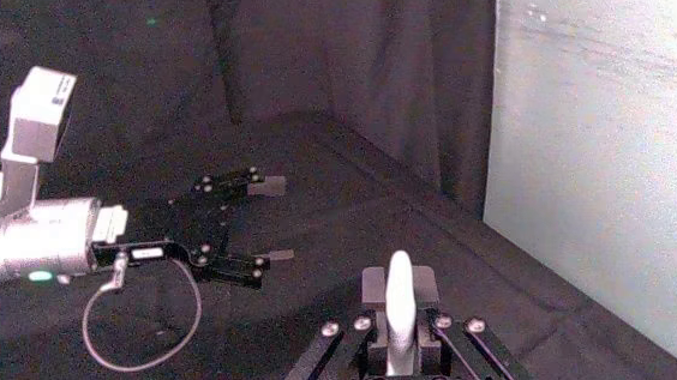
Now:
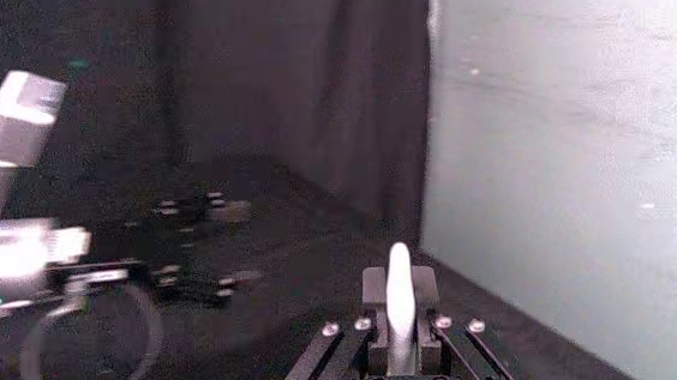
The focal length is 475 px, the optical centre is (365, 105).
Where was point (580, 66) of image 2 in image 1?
[667, 11]
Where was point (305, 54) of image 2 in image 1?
[359, 5]
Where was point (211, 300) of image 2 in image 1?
[247, 279]
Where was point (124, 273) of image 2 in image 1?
[161, 252]
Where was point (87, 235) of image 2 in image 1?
[125, 214]
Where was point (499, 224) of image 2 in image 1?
[568, 182]
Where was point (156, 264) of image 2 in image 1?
[193, 243]
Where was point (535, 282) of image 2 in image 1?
[606, 244]
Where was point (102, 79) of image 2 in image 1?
[160, 42]
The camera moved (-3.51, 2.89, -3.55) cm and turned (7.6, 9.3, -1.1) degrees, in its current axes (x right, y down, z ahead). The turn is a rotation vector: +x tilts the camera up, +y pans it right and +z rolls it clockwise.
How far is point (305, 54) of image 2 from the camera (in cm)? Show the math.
Same point in image 1: (359, 5)
Lens distortion: small
Corrected for the turn = (359, 5) rotated by (-7.6, -9.3, 1.1) degrees = (283, 68)
Disparity in x = 283 - 305 = -22 px
Pixels from centre = 283 - 365 = -82 px
Depth = (focal length * move right - pixels from centre * move ahead) / disparity = (475 * (-3.51) - (-82) * (-3.55)) / (-22) = (-1667.25 - 291.1) / (-22) = -1958.35 / (-22) = 89.0 cm
